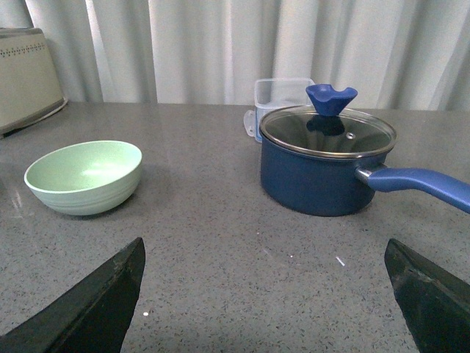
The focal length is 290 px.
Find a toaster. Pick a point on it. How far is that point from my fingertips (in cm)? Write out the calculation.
Where the fingertips would meet: pixel (258, 245), depth ≈ 10.0 cm
Toaster: pixel (31, 95), depth ≈ 64.7 cm
Ahead = object depth - fingertip depth = 64.7 - 10.0 = 54.7 cm
Right of the fingertips ≈ -46.2 cm
Down from the fingertips ≈ -21.0 cm
Distance = √(ahead² + right² + down²) = √(54.7² + (-46.2)² + (-21.0)²) = 74.6 cm
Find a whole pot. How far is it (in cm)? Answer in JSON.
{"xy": [324, 168], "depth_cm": 32.4}
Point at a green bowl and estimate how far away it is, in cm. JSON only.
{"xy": [87, 178], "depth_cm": 41.5}
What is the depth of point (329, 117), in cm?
36.5
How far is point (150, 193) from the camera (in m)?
0.410
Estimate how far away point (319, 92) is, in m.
0.366
